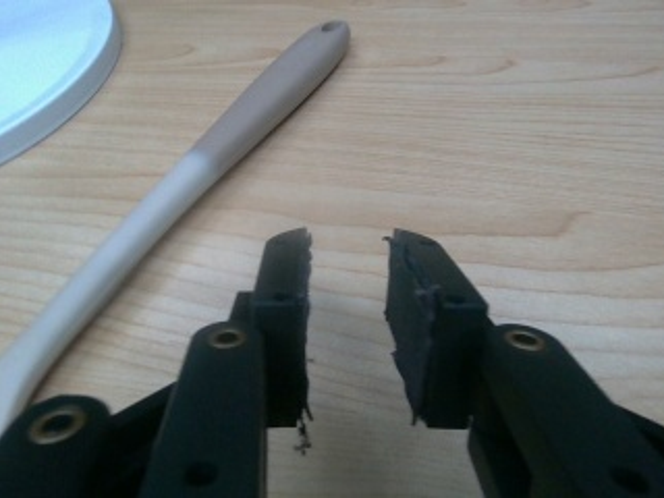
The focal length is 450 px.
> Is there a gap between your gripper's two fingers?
Yes, there is.
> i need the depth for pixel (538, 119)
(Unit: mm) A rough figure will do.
203
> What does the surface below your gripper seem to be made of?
It seems to be made of light wood or a wood-look laminate.
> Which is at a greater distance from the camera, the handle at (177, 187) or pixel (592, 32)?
pixel (592, 32)
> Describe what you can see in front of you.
Your dark gripper fingers are in the foreground above a pale wood-grain surface. A long utensil with a hole at the end of its handle lies diagonally on the left, and part of a round, pale object shows in the top left corner. The right side of the surface is mostly clear.
